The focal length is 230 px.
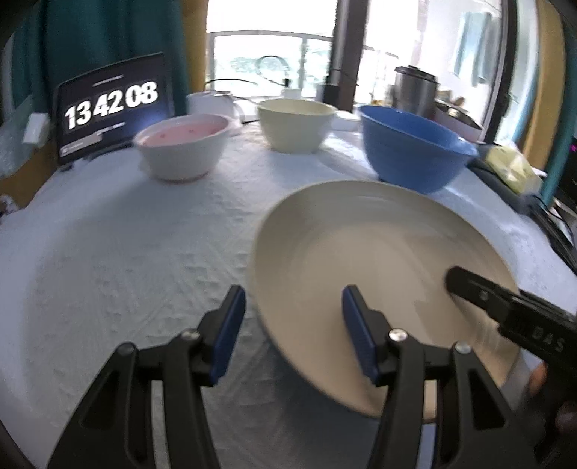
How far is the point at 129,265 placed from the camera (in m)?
0.150

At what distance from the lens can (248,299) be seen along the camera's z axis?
0.146m

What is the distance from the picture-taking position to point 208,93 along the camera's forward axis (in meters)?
0.345

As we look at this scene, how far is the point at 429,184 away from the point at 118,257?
1.054 ft

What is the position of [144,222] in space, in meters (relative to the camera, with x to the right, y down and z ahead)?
(-0.137, -0.012, 0.188)

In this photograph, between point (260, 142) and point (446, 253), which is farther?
point (260, 142)

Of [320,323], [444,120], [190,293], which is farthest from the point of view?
[444,120]

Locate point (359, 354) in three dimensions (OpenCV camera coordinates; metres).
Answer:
(0.030, 0.051, 0.084)

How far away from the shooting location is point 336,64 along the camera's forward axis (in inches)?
18.60

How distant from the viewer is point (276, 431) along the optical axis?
85 mm

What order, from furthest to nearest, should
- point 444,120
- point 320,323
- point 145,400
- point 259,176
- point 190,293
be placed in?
point 444,120 → point 259,176 → point 190,293 → point 320,323 → point 145,400

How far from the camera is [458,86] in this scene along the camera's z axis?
1.471 meters

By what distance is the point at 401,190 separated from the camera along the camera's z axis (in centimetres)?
19.5

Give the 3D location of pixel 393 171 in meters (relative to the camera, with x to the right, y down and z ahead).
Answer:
(0.117, -0.070, 0.232)

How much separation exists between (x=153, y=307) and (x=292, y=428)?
113 millimetres

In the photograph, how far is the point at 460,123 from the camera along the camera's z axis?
0.932ft

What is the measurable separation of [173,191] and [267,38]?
1.922 m

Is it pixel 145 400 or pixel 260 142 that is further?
pixel 260 142

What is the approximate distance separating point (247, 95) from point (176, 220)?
6.290 feet

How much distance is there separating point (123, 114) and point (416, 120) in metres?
0.490

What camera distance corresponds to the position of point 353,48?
429mm

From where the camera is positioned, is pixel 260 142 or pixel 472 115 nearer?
pixel 260 142
